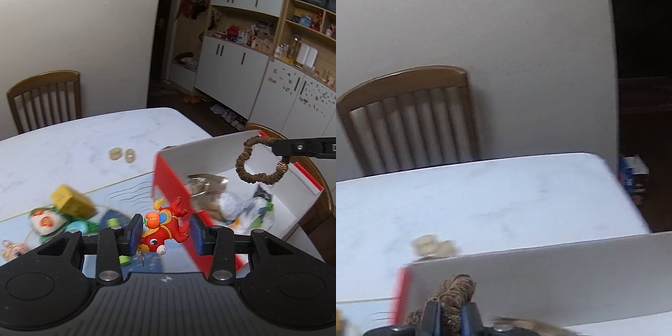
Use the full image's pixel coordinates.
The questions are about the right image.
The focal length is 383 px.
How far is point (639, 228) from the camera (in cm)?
45.2
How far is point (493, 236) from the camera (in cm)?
50.5
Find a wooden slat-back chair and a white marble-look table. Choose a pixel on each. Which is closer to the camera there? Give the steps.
Wooden slat-back chair: pixel (409, 119), depth ≈ 128.4 cm
White marble-look table: pixel (358, 211), depth ≈ 62.6 cm
Compare the depths: 62.6 < 128.4
Answer: white marble-look table
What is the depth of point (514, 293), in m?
0.343
